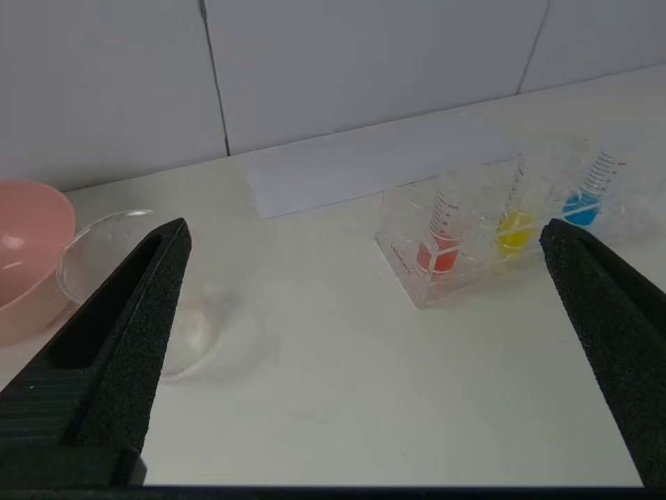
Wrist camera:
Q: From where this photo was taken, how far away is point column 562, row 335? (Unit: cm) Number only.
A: 37.1
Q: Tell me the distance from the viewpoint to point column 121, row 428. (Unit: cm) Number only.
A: 7.9
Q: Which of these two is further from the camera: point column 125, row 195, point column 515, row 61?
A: point column 515, row 61
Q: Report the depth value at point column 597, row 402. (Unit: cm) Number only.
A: 33.5
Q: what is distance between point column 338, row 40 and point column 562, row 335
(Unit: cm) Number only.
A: 35.4
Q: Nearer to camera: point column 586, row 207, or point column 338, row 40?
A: point column 586, row 207
